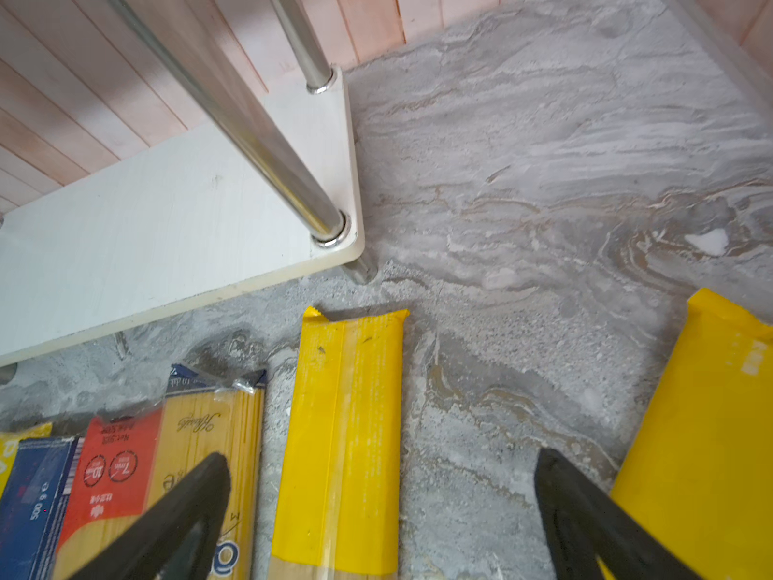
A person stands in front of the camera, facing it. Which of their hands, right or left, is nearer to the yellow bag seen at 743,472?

left

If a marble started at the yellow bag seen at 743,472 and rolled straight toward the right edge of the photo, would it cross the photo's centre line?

no

